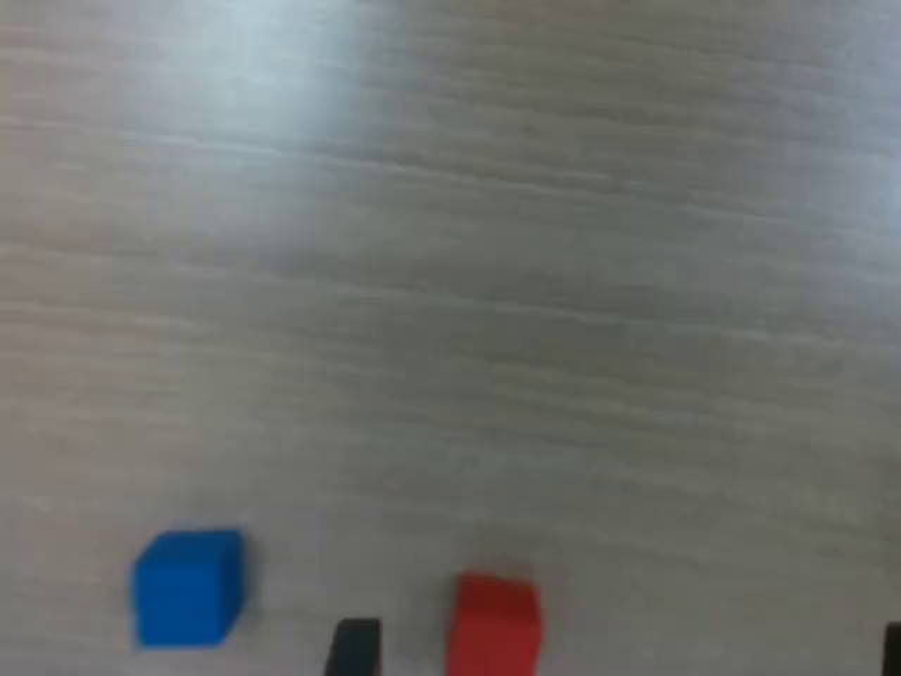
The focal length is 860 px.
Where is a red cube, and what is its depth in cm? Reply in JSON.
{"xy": [494, 620], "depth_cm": 24.8}
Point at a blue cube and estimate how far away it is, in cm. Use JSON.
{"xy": [189, 586], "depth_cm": 24.7}
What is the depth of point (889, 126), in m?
0.253
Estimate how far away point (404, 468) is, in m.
0.270
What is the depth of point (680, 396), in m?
0.266
